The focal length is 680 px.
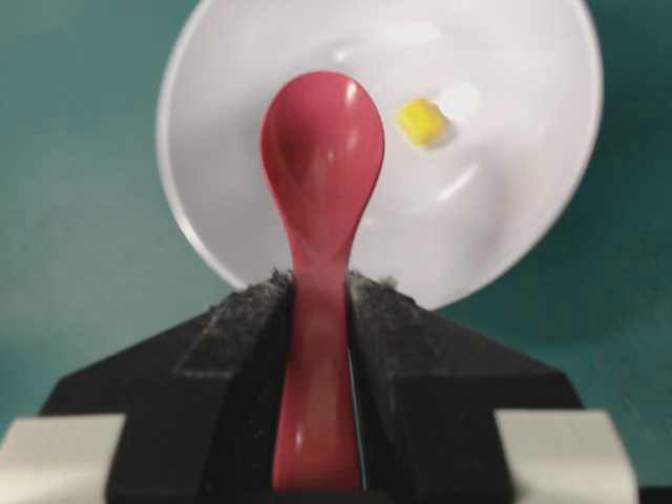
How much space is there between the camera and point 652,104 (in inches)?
10.47

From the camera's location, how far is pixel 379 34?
0.918 feet

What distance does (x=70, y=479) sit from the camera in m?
0.071

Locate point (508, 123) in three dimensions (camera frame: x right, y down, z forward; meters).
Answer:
(0.066, -0.052, 0.255)

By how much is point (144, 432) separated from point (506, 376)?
0.045 m

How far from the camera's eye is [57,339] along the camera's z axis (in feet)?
1.079

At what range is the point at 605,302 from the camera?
25.9 centimetres

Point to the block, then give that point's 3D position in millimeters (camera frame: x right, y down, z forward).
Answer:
(420, 122), at (34, -54, 263)

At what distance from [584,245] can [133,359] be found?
0.211 meters

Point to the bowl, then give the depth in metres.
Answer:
(505, 190), 0.243 metres

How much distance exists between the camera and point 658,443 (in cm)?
24.7

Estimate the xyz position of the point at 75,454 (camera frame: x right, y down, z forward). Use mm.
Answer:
(-28, 21, 74)

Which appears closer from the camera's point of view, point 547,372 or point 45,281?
point 547,372

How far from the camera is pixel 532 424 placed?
0.079 metres

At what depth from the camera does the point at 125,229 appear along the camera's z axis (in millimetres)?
326

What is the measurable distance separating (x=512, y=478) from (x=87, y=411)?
0.161 feet

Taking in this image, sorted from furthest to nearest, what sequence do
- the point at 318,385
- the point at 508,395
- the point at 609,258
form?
the point at 609,258
the point at 318,385
the point at 508,395

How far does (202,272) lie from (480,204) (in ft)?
0.432

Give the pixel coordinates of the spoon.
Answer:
(319,158)
